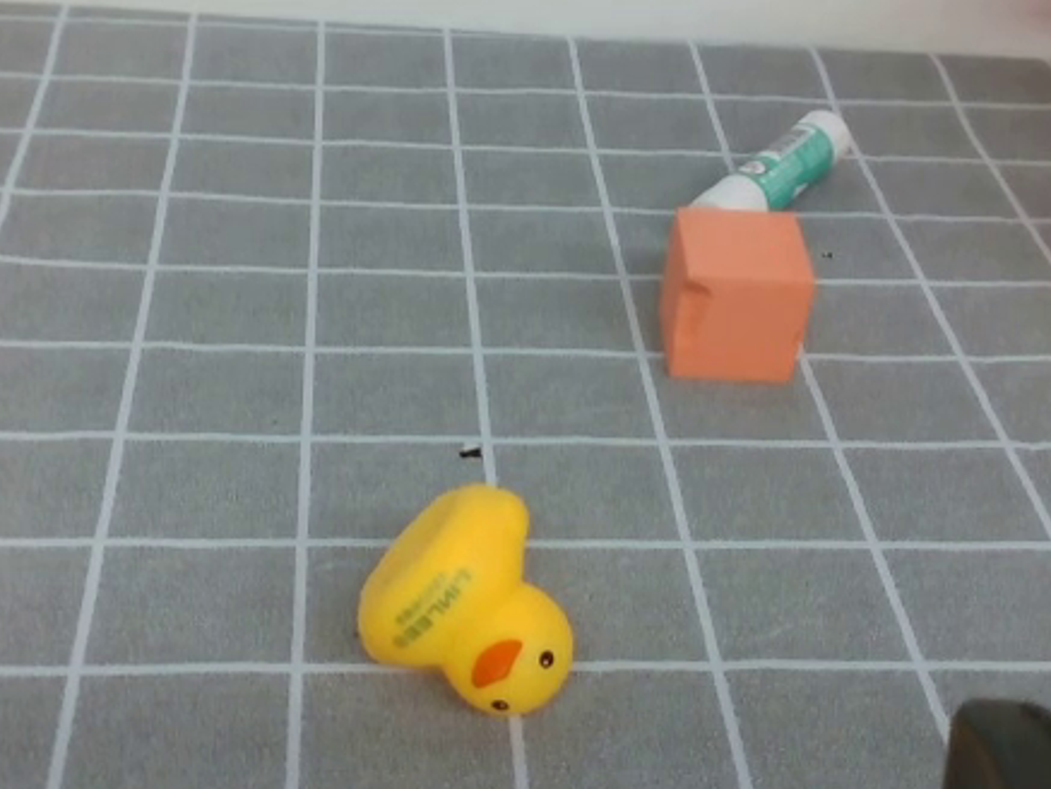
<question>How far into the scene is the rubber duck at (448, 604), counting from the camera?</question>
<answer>About 298 millimeters from the camera.</answer>
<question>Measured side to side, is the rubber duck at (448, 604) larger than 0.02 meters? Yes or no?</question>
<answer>yes</answer>
